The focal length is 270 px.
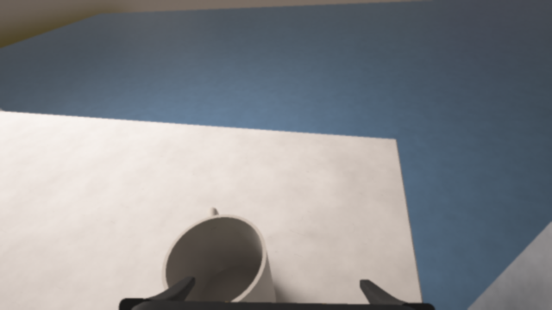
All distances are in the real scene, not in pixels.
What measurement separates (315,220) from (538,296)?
54.1 centimetres

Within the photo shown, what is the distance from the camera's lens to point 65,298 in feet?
0.98

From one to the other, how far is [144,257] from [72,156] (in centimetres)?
31.2

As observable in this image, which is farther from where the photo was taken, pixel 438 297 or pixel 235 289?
pixel 438 297

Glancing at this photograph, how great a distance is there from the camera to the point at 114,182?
44.1cm

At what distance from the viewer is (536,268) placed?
54.4 centimetres

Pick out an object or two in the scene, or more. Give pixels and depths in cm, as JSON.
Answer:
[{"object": "mug", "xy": [221, 261], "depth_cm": 29.4}]

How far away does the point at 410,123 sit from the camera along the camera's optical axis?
153.0 centimetres

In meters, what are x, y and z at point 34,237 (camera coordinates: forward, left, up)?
(0.368, 0.334, -0.114)

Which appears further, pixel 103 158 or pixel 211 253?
pixel 103 158

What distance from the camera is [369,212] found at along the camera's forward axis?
35.4cm

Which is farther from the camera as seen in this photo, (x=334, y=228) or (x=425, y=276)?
(x=425, y=276)

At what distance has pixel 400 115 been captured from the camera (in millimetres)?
1599

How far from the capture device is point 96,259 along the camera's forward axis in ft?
1.09

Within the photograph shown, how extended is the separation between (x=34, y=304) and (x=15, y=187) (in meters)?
0.26

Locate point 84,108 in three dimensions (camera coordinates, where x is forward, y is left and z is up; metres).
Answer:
(2.025, 1.450, 0.357)

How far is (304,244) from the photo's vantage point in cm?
32.6

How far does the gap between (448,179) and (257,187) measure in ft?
3.66
